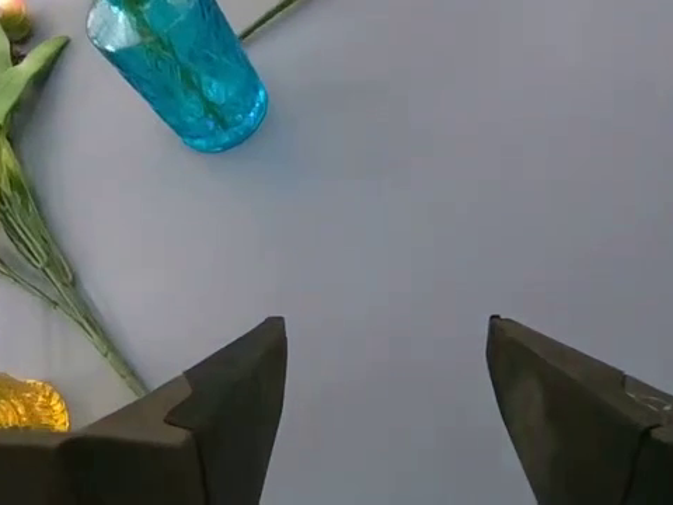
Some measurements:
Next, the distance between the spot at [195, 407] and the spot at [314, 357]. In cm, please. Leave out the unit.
15.2
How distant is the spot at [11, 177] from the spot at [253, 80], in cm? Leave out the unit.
17.8
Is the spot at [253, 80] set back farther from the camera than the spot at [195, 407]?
yes
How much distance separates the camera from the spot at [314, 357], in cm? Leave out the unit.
21.4
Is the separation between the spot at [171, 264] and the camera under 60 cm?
yes
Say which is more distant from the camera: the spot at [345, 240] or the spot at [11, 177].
spot at [11, 177]
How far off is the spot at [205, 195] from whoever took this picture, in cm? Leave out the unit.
26.8
